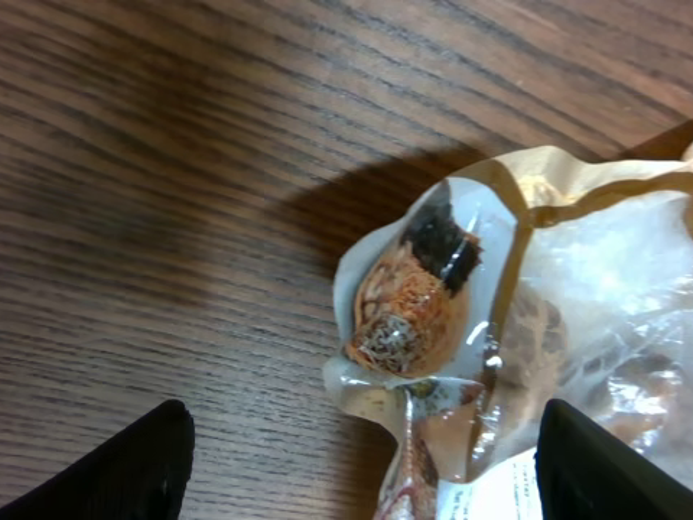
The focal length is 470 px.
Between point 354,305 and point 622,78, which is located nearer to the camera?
point 354,305

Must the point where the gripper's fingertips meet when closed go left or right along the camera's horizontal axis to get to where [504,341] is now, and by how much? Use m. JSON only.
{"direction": "right", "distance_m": 0.035}

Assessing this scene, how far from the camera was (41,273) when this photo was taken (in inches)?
4.34

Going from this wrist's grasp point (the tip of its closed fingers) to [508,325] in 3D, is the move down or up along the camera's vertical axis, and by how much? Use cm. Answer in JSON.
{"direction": "up", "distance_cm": 1.9}

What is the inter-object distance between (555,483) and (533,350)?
0.142 feet

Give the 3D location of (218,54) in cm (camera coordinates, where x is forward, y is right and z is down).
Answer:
(10.3, -2.8, -4.5)

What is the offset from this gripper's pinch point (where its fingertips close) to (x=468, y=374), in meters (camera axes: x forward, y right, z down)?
(0.009, 0.026, -0.009)

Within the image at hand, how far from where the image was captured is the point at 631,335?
128mm

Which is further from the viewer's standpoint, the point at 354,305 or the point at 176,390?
the point at 176,390

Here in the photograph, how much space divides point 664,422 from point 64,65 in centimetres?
18.3

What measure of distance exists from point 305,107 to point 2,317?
87mm

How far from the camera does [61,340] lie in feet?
0.381

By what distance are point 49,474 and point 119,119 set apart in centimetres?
9.6

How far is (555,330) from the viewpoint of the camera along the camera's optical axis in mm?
119

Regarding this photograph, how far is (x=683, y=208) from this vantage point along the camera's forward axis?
0.117 m

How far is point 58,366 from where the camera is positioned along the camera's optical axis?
0.118 metres

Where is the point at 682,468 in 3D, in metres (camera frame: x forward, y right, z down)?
(0.147, 0.109, 0.068)

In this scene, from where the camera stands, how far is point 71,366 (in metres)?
0.119

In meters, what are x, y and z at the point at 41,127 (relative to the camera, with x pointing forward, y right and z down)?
(0.101, -0.065, -0.028)

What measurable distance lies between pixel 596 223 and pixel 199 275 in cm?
9.9

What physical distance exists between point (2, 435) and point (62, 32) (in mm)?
99

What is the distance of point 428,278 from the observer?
0.305ft

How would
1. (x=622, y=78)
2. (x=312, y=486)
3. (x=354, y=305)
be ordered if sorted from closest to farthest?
1. (x=354, y=305)
2. (x=622, y=78)
3. (x=312, y=486)

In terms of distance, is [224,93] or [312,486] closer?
[224,93]

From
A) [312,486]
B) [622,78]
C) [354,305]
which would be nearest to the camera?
[354,305]

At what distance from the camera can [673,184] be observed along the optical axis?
0.116 metres

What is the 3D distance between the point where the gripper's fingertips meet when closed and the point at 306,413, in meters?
0.042
